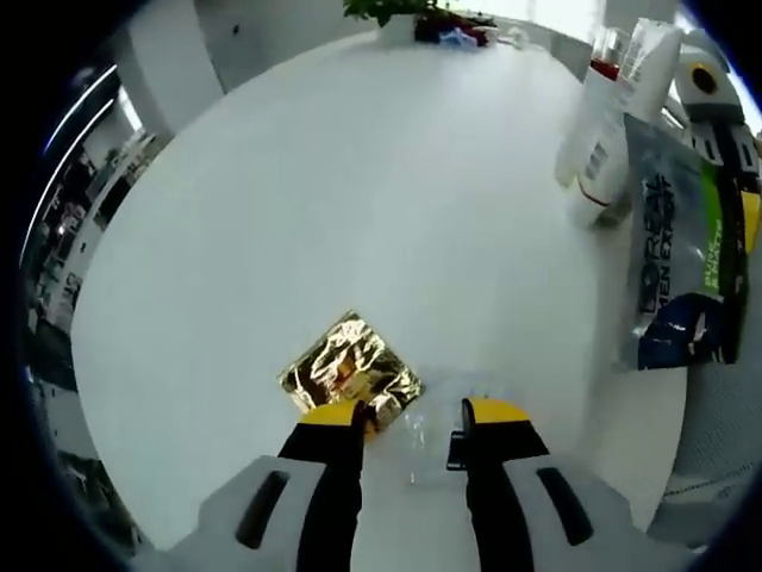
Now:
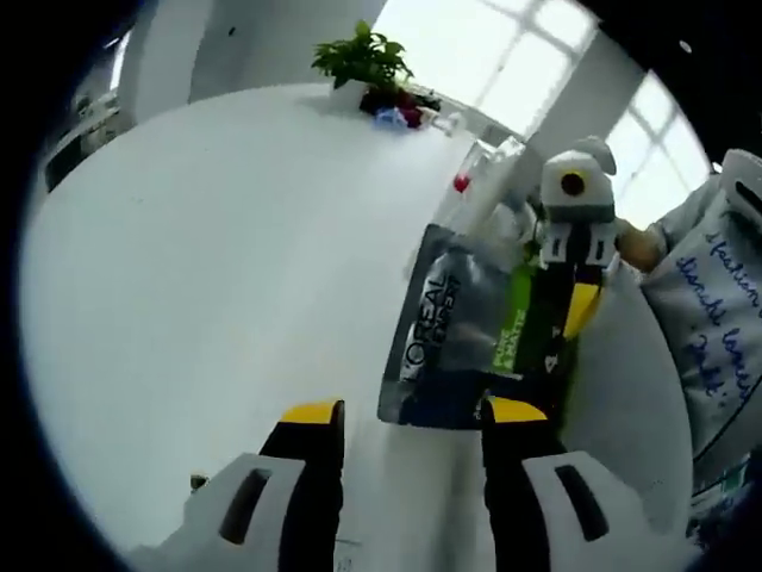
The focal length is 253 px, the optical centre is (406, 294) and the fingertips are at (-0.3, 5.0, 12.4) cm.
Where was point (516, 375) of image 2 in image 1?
[719, 297]
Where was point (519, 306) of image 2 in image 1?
[714, 215]
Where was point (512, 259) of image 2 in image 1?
[697, 157]
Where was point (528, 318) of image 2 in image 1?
[723, 229]
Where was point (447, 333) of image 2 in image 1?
[671, 248]
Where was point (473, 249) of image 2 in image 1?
[668, 144]
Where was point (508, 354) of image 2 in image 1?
[714, 272]
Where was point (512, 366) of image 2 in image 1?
[717, 286]
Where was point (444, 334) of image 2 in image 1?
[669, 249]
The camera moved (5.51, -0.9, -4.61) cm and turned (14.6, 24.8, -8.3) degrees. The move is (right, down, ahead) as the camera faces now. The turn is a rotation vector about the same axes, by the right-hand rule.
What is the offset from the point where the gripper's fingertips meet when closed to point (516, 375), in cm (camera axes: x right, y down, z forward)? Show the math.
Same point in image 1: (719, 297)
Lens distortion: too large to triangulate
Estimated depth ≈ 15.0 cm
Right of the camera ≈ 7.3 cm
Down from the camera ≈ 5.4 cm
Offset = (right, down, depth) − fingertips = (7.3, 5.4, 15.0) − (-0.3, 5.0, 12.4) = (7.6, 0.4, 2.6) cm
Is that point where the fingertips would close? no
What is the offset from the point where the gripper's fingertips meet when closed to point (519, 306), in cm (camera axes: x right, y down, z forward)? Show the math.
Same point in image 1: (714, 215)
Lens distortion: too large to triangulate
Estimated depth ≈ 15.7 cm
Right of the camera ≈ 7.6 cm
Down from the camera ≈ 0.8 cm
Offset = (right, down, depth) − fingertips = (7.6, 0.8, 15.7) − (-0.3, 5.0, 12.4) = (7.9, -4.2, 3.3) cm
Is that point where the fingertips would close? no
